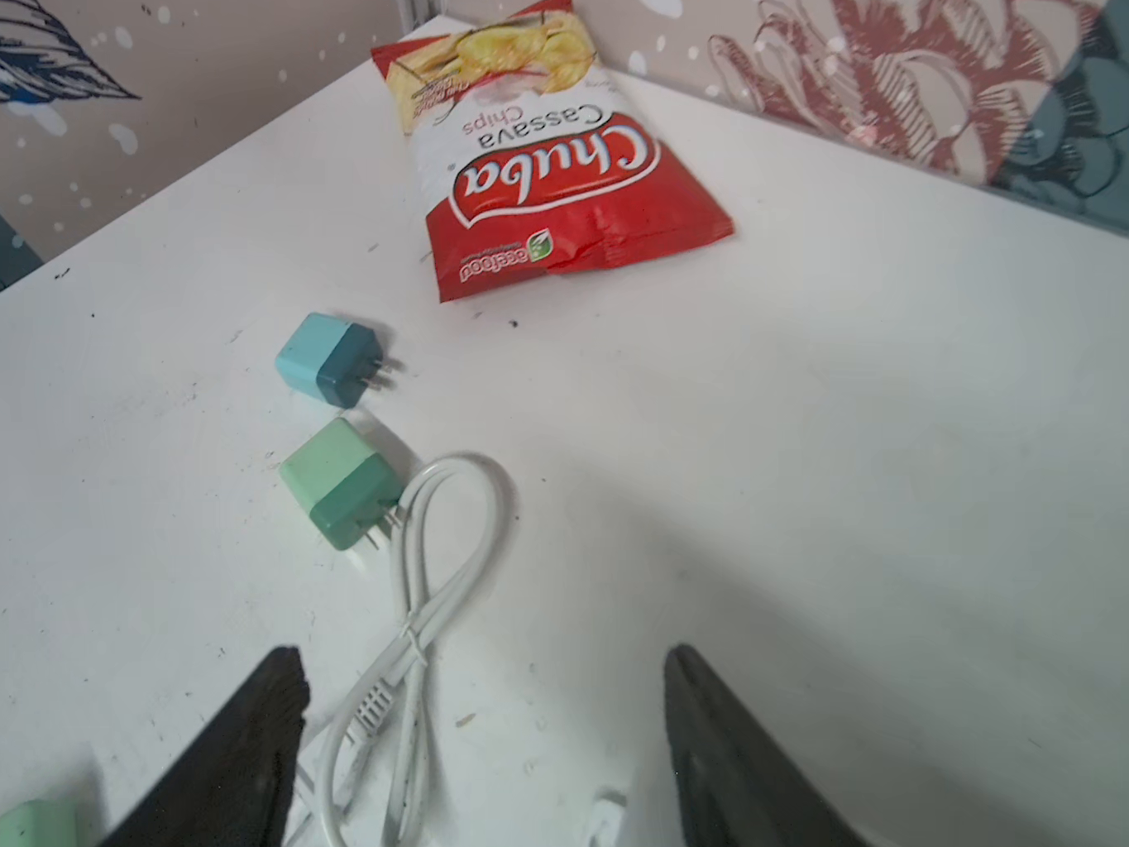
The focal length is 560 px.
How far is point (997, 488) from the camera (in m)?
0.25
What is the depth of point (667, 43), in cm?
48.8
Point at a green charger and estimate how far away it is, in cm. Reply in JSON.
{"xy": [339, 494], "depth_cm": 25.5}
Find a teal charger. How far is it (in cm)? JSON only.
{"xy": [331, 361], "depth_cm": 30.0}
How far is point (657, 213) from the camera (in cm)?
34.0
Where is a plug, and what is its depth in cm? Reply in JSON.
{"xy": [370, 705], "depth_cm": 21.9}
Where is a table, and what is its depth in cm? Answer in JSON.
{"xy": [896, 426], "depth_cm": 27.1}
